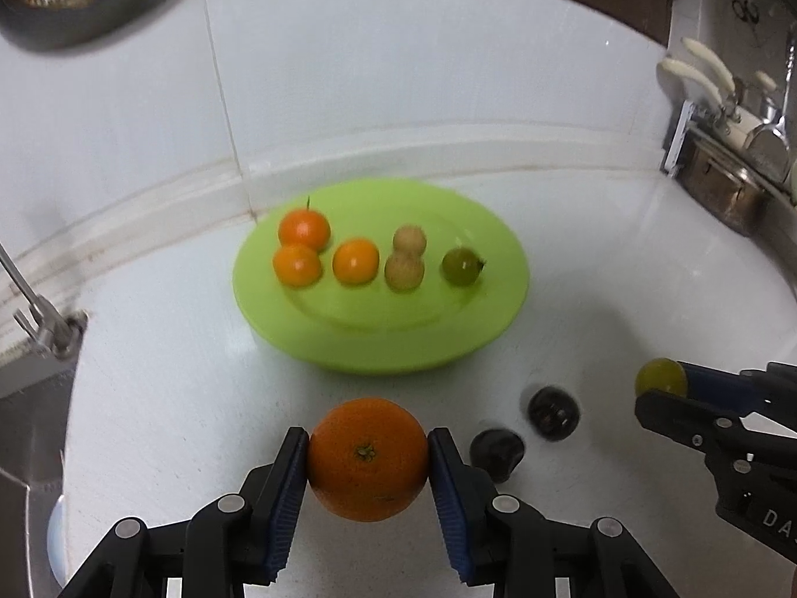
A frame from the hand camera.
Operator: how wide the orange at (x=366, y=456) is in millimetres? Answer in JSON.
Robot: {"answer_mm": 36}
Operator: Set the gripper width for the dull brown-green round fruit at (x=402, y=269): how wide is it in millimetres? Answer in JSON.
Robot: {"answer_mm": 26}
Operator: From the camera's point of view, is the orange at (x=366, y=456) or the green plate at (x=360, y=330) farther away? Answer in JSON.
Robot: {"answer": "green plate"}
Operator: Tell me how far into the scene the dull brown-green round fruit at (x=402, y=269) sits, measured from the camera. I need it in millimetres. Answer in JSON.
Robot: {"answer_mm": 230}
